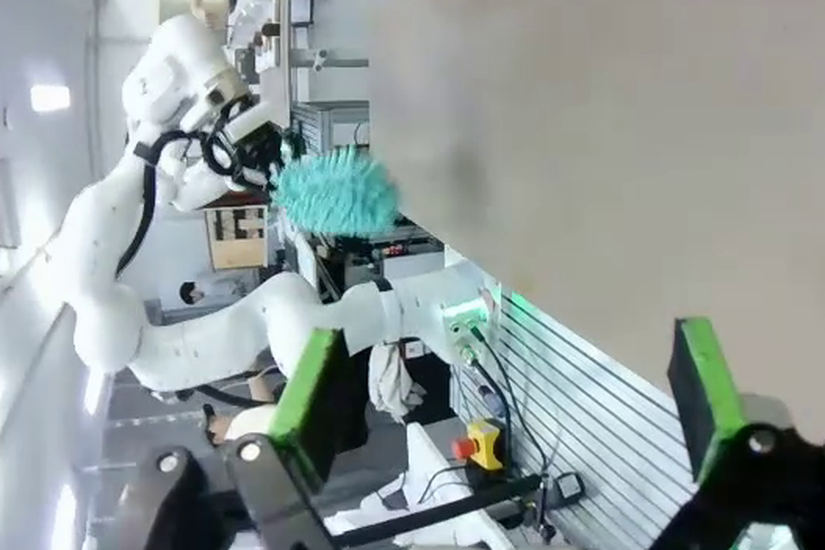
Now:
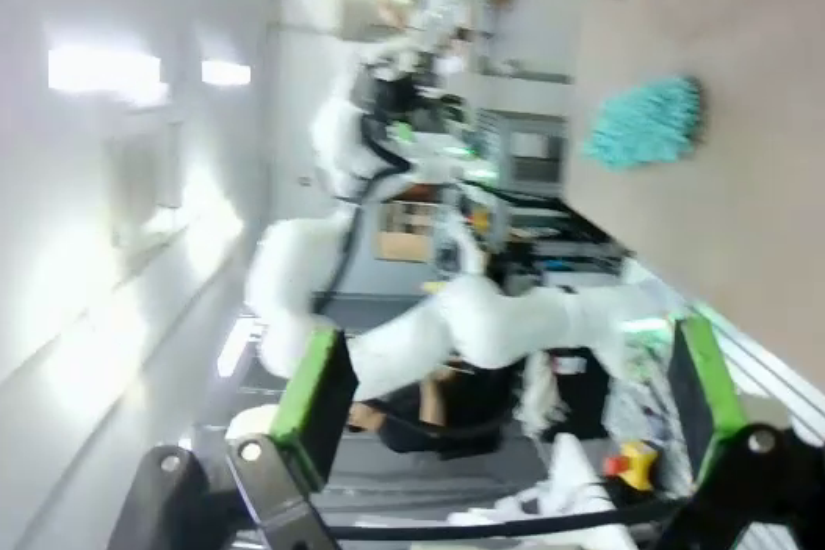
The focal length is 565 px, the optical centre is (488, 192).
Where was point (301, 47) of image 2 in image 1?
[121, 60]
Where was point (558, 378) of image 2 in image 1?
[405, 363]
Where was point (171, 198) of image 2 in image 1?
[9, 238]
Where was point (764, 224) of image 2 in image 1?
[553, 201]
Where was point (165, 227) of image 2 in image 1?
[4, 270]
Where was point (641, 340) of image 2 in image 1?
[463, 322]
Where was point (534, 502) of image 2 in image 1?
[399, 495]
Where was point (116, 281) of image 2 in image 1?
out of view
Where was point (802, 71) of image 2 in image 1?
[574, 40]
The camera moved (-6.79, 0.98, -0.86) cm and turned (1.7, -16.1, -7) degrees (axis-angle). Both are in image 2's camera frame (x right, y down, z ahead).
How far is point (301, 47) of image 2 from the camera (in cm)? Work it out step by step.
Match in image 1: (121, 60)
Lens distortion: too large to triangulate
Depth by eye ≈ 564.9 cm
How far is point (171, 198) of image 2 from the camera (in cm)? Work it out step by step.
Match in image 1: (9, 238)
Lens distortion: too large to triangulate
Depth by eye ≈ 307.9 cm
